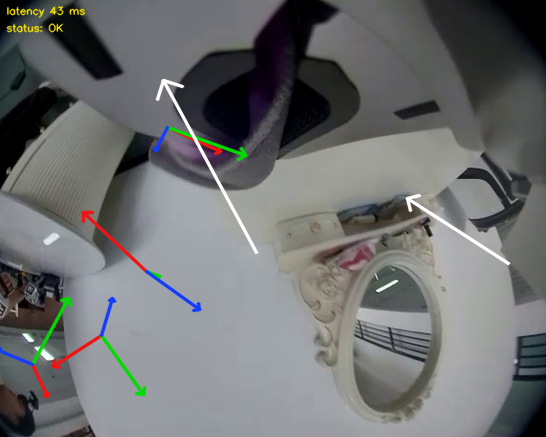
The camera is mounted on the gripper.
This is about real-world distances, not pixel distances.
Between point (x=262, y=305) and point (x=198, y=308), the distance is 210 mm.
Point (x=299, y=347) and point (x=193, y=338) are 335 mm apart.
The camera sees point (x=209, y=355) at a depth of 311 mm.
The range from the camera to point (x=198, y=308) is 380 mm.
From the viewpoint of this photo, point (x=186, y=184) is 610 mm away.
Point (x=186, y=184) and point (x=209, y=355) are 695 mm apart.
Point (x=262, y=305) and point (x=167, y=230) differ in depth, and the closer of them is point (x=262, y=305).
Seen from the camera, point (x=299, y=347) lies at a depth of 341 mm.
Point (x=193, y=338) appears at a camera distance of 333 mm.
